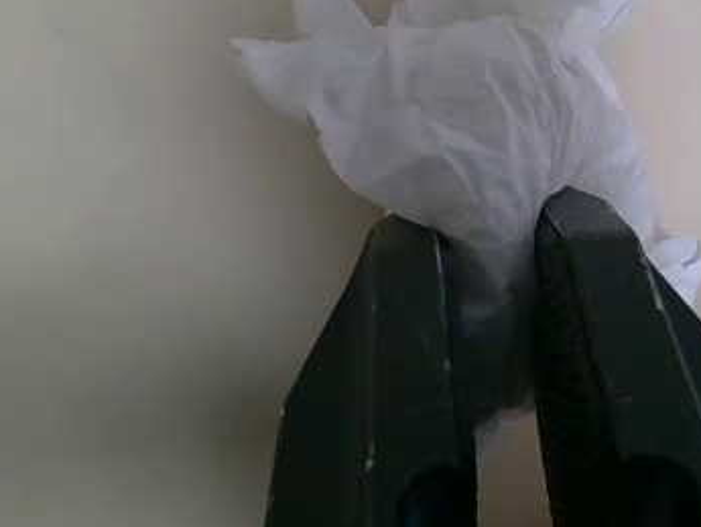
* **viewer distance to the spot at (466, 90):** 7.8 centimetres
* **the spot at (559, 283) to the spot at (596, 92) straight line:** 2.8 centimetres
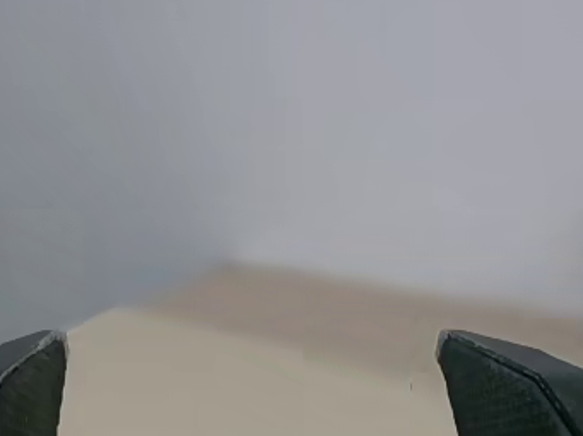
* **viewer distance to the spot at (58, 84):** 80.9 centimetres
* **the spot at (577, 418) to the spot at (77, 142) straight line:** 80.8 centimetres
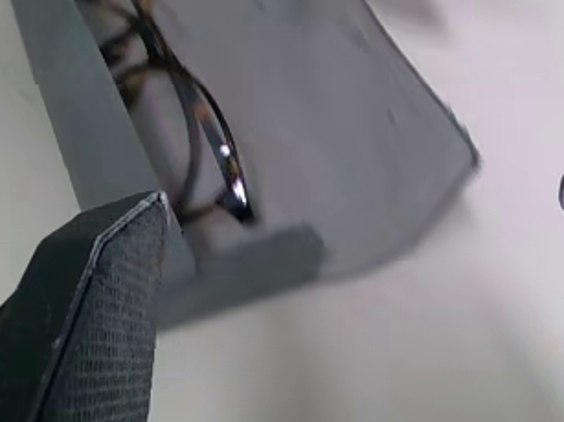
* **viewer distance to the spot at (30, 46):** 24.8 centimetres
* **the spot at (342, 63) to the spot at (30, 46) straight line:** 11.2 centimetres
